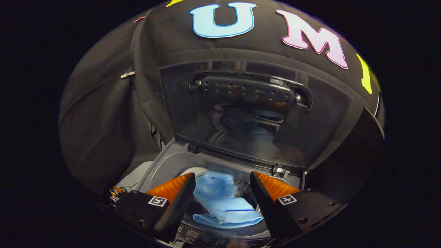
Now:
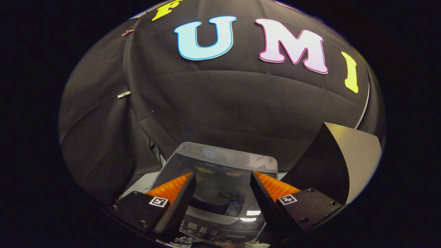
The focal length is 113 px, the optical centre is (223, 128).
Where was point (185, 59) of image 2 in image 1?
[199, 36]
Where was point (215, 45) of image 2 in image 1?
[234, 25]
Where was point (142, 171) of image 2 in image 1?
[140, 159]
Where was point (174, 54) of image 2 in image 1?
[187, 33]
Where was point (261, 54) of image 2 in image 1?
[284, 38]
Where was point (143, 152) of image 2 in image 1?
[144, 138]
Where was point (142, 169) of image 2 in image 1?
[141, 156]
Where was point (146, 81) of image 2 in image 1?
[153, 60]
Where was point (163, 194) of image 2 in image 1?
on the gripper
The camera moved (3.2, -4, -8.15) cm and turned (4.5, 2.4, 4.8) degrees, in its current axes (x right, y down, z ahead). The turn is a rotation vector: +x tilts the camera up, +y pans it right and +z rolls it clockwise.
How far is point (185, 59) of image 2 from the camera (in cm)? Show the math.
In image 1: (199, 36)
Lens distortion: too large to triangulate
Depth by eye ≈ 43.6 cm
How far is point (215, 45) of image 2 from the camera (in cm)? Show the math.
In image 1: (234, 25)
Lens distortion: too large to triangulate
Depth by eye ≈ 37.4 cm
